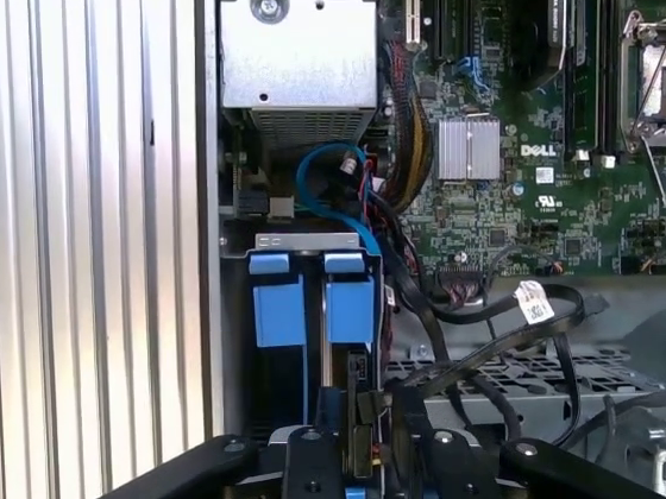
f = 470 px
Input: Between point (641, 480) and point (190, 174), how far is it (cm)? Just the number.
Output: 33
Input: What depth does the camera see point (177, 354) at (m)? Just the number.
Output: 0.35
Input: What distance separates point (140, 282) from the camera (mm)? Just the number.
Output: 351
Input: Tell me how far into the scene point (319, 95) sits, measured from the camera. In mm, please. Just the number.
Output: 189
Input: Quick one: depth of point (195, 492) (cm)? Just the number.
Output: 9
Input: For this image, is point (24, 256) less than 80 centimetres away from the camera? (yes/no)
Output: yes
